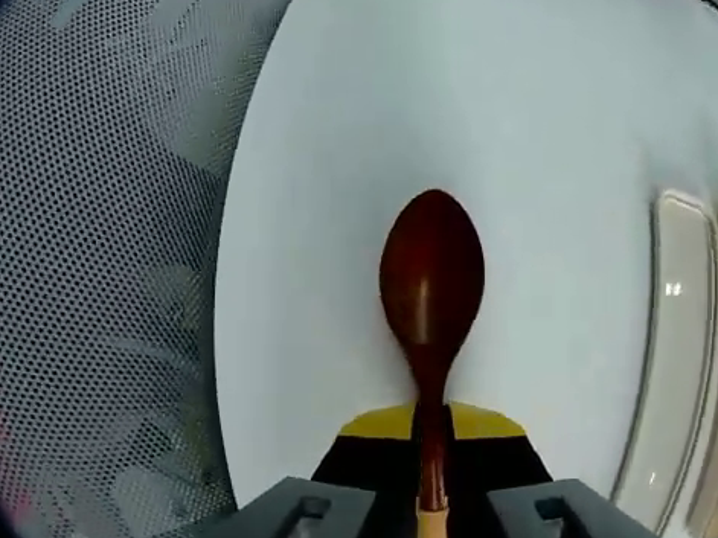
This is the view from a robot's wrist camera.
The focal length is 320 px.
How far is the white table @ [531, 104] beyond the wooden spoon @ [432, 301] as seen from the camera? Answer: It's 0.8 inches deeper.
Estimate depth: the cream cutlery case @ [671, 348]. Answer: Its depth is about 3.9 inches.
I'm wondering how far the white table @ [531, 104] is from the wooden spoon @ [432, 301]. Answer: That's roughly 4.7 inches.
Checking: how far is pixel [386, 230] from my camera right now? Answer: 5.4 inches from the camera.
What's the camera's distance to pixel [639, 122]? Answer: Roughly 4.9 inches.
